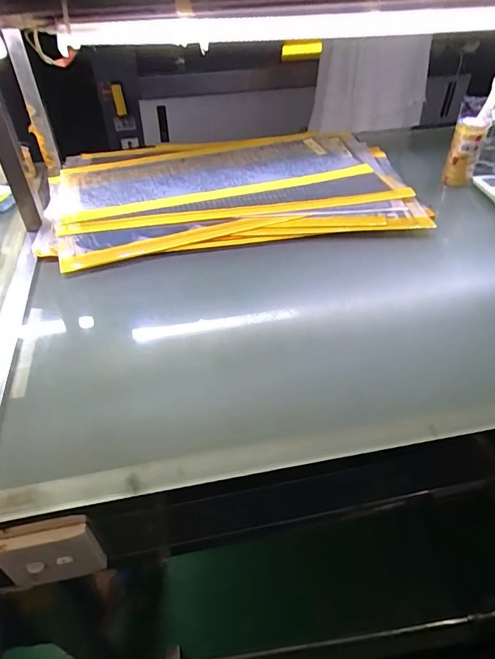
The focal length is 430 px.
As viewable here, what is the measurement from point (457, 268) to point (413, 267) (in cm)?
9.3

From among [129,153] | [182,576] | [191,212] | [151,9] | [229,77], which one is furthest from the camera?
[229,77]

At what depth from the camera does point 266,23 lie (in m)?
0.595

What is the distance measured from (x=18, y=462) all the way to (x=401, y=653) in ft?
1.754

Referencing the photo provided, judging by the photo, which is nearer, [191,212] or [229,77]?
[191,212]

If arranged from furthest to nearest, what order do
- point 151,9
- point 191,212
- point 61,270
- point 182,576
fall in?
point 182,576 → point 191,212 → point 61,270 → point 151,9

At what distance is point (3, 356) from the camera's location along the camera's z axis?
2.848ft

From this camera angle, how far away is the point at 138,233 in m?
0.666

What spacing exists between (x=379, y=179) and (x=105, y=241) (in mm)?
513

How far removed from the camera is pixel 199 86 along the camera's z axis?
152.0cm

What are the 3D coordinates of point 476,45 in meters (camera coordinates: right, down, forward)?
(0.924, -1.151, 1.788)

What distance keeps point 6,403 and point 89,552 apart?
17.6cm

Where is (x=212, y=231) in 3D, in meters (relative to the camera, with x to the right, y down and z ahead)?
(-0.055, -0.154, 0.682)

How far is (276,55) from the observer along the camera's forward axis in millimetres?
1720

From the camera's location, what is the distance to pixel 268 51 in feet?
5.406

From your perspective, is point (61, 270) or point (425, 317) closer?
point (61, 270)

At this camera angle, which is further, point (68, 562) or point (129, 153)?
point (129, 153)

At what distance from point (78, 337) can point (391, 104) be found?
1.109 metres

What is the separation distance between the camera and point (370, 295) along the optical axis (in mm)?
1020

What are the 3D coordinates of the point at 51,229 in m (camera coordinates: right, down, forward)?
(-0.311, -0.160, 0.675)

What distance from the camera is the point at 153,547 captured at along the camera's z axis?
1.494ft

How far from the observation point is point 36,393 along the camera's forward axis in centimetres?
46.1

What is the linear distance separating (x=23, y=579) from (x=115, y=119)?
1347 mm
